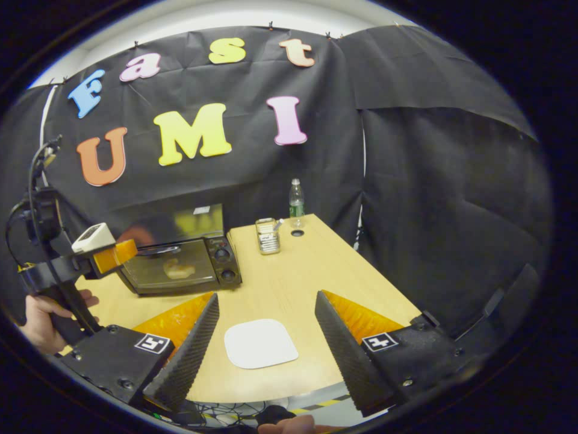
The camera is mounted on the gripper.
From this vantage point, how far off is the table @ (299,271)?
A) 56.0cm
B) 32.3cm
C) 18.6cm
A
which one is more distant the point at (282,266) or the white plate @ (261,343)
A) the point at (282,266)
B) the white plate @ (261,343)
A
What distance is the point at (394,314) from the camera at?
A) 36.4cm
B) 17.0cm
A
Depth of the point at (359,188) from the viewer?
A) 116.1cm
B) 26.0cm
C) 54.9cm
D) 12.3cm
A
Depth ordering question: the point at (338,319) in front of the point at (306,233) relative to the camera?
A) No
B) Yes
B
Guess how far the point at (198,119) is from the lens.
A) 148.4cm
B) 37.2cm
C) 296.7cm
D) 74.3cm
D
